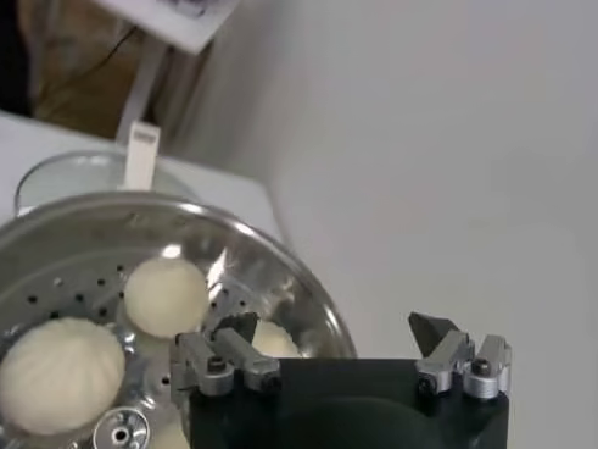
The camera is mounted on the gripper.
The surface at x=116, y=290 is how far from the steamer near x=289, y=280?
16.3 cm

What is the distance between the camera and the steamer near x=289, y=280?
42.1 cm

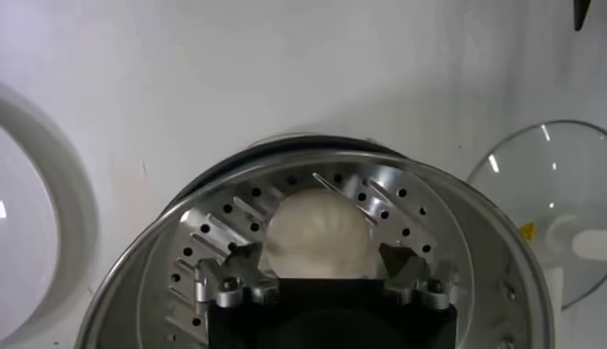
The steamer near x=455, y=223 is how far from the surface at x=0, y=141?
44.1 cm

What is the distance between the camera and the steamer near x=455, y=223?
25.9 cm

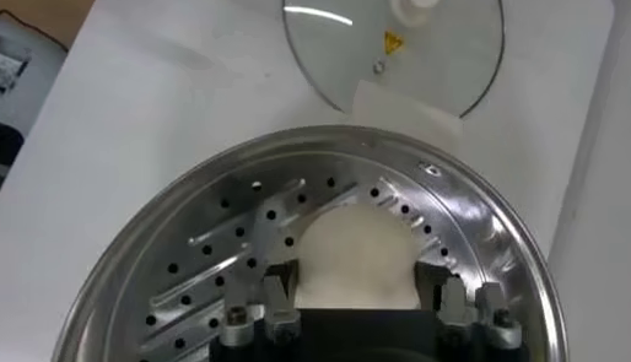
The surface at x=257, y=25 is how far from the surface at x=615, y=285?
50.5 cm

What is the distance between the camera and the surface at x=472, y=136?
51.3 cm

